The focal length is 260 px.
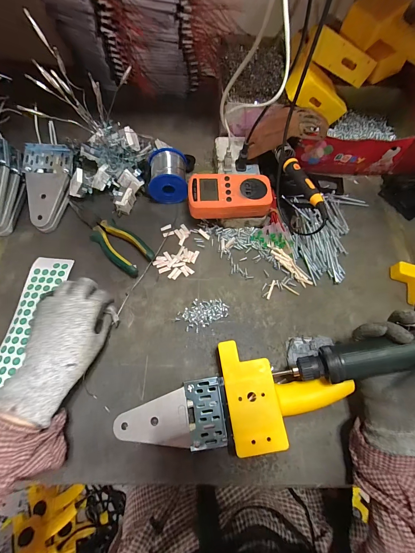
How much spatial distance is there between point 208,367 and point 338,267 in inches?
10.34

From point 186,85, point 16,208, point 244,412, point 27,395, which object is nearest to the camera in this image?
point 27,395

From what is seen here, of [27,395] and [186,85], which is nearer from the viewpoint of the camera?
[27,395]

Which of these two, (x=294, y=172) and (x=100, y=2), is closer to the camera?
(x=294, y=172)

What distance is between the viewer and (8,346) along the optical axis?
0.356 m

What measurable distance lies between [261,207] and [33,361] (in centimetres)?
35.6

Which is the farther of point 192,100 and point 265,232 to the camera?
point 192,100

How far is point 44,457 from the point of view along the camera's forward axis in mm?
256

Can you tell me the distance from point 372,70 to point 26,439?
716mm

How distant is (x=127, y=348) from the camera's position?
37.0 centimetres

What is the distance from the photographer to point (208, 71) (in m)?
0.601

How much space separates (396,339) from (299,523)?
1.021 feet

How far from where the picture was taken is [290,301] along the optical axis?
16.16 inches

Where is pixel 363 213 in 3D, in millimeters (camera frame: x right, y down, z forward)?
(284, -114, 479)

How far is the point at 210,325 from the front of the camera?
1.274ft

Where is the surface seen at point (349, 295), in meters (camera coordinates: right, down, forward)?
(0.225, 0.030, 0.416)

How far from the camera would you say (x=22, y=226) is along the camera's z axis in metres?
0.444

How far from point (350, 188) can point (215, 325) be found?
0.372 m

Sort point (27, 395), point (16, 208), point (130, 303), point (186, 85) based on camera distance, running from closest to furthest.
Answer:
point (27, 395) → point (130, 303) → point (16, 208) → point (186, 85)

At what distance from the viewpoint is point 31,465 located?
246 mm

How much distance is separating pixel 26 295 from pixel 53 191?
17.6 centimetres

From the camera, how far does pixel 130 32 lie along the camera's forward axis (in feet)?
1.623

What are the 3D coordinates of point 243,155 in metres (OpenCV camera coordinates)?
(0.061, -0.205, 0.448)
